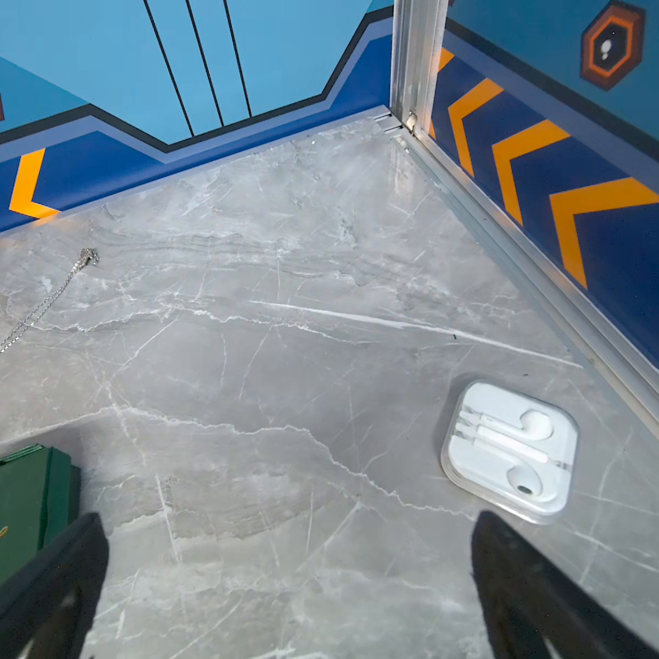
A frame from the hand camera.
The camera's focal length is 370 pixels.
### How much further along its pointing direction must the tool tip go to reach the level of the earphone case @ [510, 450]?
9.0 centimeters

### You're trying to reach the earphone case @ [510, 450]. Move left or right?
right

